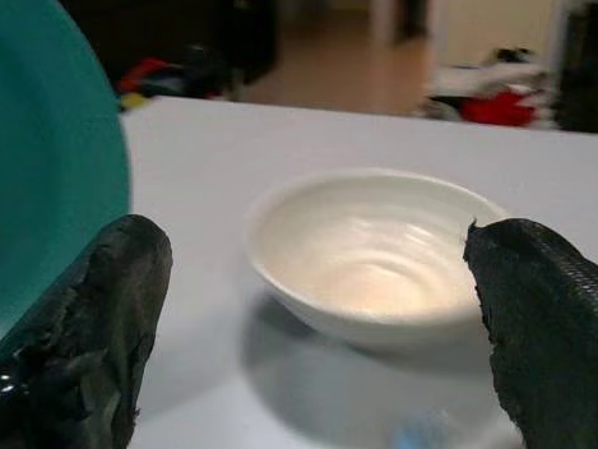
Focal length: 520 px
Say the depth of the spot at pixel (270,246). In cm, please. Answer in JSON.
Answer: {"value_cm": 33.7}
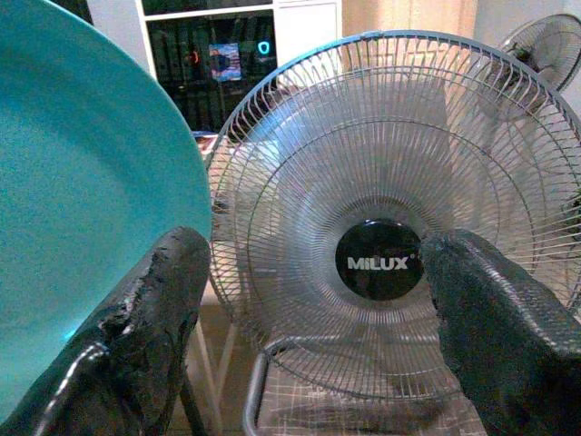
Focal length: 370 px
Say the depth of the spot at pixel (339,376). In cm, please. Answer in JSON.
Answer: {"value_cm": 46.3}
